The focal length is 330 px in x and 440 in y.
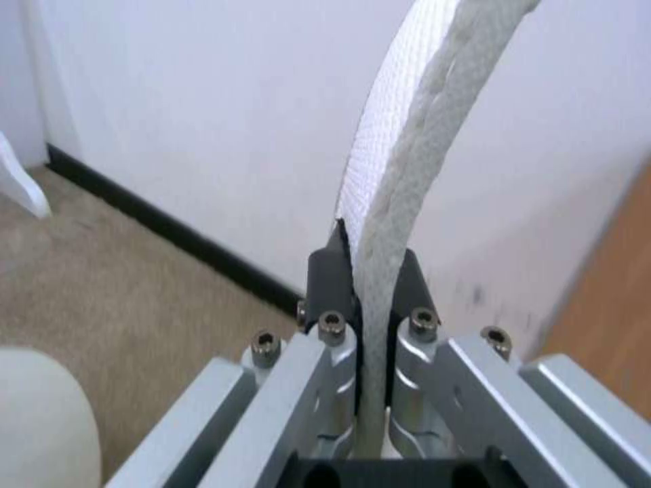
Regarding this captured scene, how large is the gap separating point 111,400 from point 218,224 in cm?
31.4

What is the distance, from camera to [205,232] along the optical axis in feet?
2.406

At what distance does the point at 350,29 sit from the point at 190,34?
302 millimetres

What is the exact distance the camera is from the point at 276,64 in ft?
1.788

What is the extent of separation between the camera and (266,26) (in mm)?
532

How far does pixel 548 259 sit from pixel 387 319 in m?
0.493

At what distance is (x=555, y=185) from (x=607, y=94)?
0.095 metres

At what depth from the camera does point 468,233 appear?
51.6 centimetres

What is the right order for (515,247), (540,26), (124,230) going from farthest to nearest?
(124,230), (515,247), (540,26)

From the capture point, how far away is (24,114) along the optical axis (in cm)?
75.2

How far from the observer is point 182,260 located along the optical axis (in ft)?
2.450

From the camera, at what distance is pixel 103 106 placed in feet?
2.381

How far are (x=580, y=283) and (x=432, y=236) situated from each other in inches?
8.14

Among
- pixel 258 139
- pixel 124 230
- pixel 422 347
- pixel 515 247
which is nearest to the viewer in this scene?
pixel 422 347

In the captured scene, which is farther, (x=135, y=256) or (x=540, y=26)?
(x=135, y=256)

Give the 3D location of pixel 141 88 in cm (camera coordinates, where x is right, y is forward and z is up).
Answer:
(-38.0, 67.0, 24.1)

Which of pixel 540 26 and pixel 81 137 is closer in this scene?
pixel 540 26

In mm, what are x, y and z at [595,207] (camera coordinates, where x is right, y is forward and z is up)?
(360, 441, 38)

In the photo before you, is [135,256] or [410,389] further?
[135,256]

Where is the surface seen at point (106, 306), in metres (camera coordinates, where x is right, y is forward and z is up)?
(-0.413, 0.614, -0.087)

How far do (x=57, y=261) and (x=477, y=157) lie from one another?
78.9 centimetres

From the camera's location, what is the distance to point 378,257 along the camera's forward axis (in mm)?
96

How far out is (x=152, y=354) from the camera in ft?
1.879
